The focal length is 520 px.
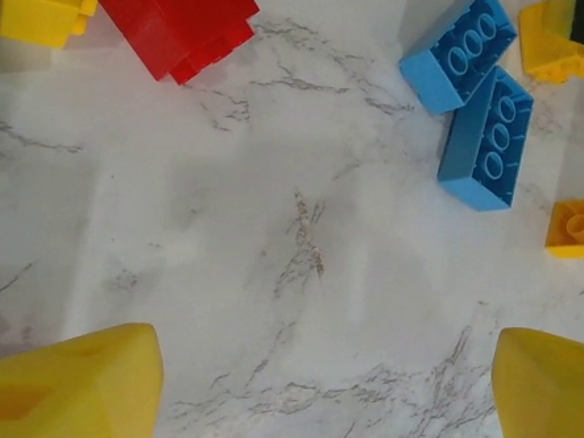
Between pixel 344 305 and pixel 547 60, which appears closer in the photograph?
pixel 344 305

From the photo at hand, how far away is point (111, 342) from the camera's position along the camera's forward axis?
8.5cm

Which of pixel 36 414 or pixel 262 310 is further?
pixel 262 310

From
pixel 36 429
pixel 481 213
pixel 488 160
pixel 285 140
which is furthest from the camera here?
pixel 481 213

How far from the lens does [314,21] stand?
21.5 centimetres

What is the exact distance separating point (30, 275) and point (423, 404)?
16.8 cm

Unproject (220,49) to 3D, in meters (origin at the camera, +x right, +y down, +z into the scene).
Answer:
(-0.023, -0.055, 0.166)

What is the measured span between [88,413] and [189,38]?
112 millimetres

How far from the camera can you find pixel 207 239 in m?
0.184

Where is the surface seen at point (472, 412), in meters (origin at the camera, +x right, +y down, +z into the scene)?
(0.087, 0.093, 0.247)

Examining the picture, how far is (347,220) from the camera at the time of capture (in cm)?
21.6

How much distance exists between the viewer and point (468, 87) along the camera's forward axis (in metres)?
0.231

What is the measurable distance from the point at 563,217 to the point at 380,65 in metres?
0.148

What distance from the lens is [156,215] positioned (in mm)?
175

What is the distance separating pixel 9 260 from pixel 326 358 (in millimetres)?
117

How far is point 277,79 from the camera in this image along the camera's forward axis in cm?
20.3

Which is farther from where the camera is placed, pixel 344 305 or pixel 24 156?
pixel 344 305

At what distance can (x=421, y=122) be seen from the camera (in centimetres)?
24.3

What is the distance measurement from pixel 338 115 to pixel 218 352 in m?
0.107

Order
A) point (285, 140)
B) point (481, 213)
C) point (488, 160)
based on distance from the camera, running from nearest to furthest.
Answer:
1. point (285, 140)
2. point (488, 160)
3. point (481, 213)

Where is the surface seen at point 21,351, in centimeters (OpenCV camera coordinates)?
(-7.7, 3.8, 15.3)

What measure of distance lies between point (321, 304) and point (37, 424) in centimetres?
15.0

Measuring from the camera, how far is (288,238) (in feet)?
0.659
